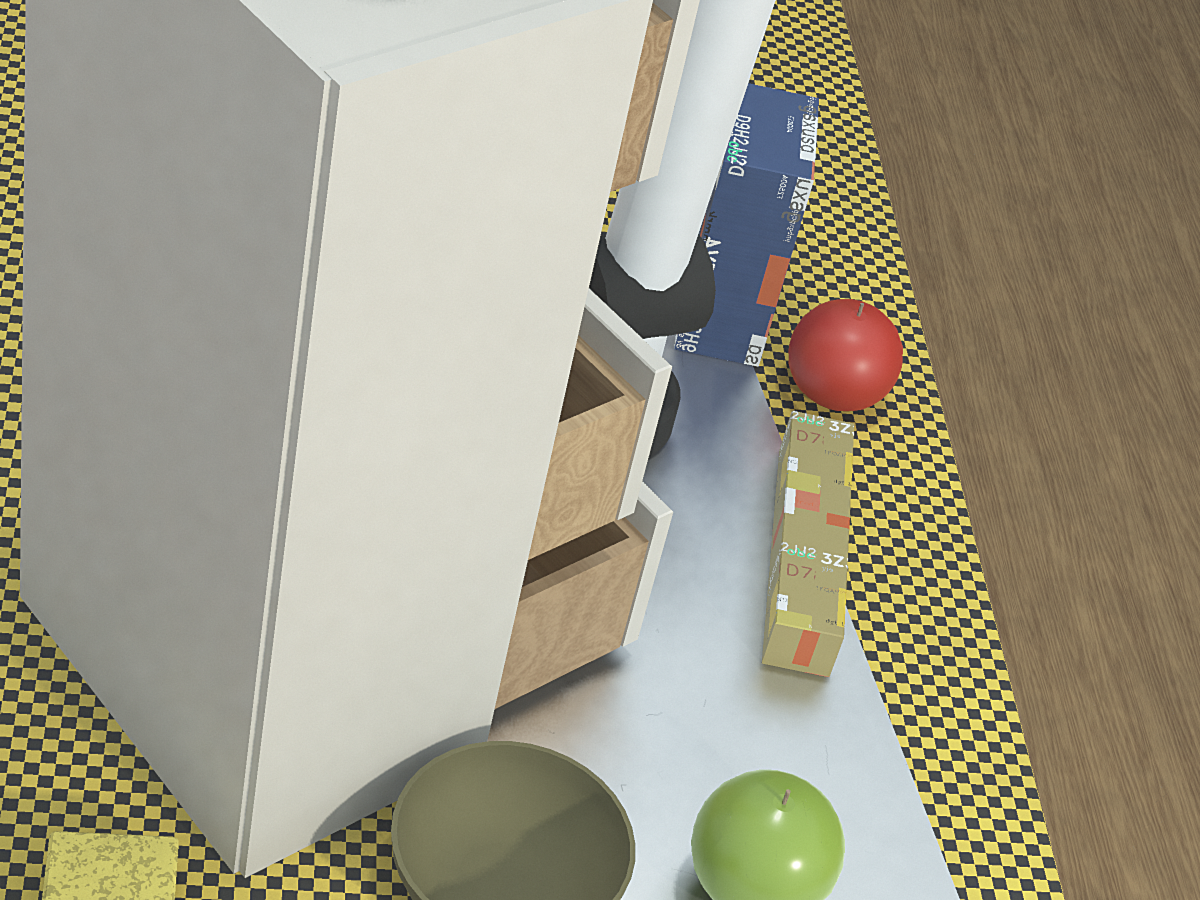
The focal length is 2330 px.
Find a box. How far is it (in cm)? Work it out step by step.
Position in the image: (755, 220)
Edge pixels: (711, 356), (790, 92)
Span in the image = √((790 - 711)² + (356 - 92)²) = 276 px
Actual span ≈ 19.0 cm
Distance = focal length · actual span / span in the image = 2330 · 19.0 / 276 = 160.4 cm
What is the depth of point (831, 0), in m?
2.013
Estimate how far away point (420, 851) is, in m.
1.271
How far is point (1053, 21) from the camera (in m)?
3.658
